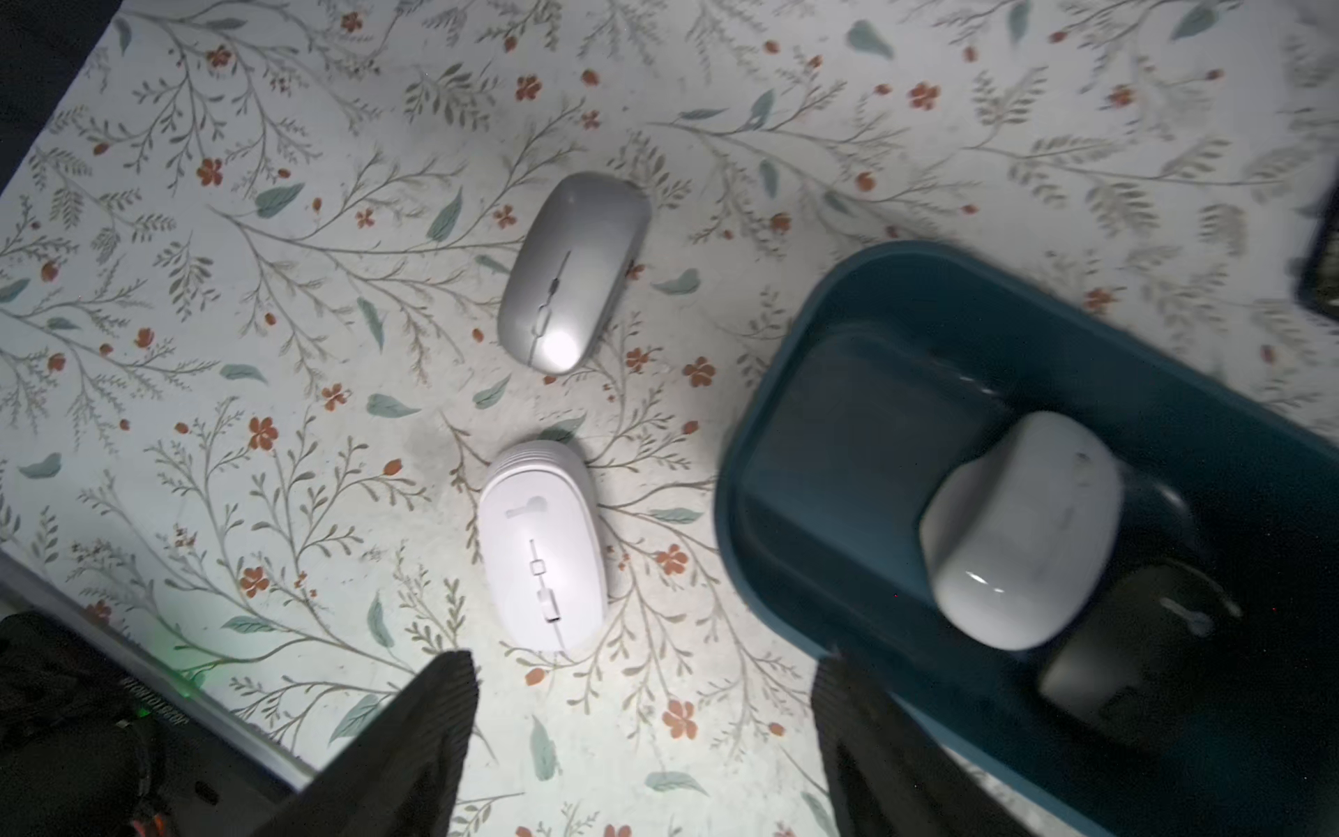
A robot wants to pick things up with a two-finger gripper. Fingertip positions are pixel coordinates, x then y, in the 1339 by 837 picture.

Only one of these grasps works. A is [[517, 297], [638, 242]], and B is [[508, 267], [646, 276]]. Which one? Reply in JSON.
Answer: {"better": "B", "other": "too_narrow"}

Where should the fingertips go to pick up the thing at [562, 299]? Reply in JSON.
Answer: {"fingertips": [[515, 243], [641, 299]]}

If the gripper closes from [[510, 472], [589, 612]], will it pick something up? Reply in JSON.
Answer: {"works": false, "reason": "too_narrow"}

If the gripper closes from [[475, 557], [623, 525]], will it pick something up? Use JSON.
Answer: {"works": true}

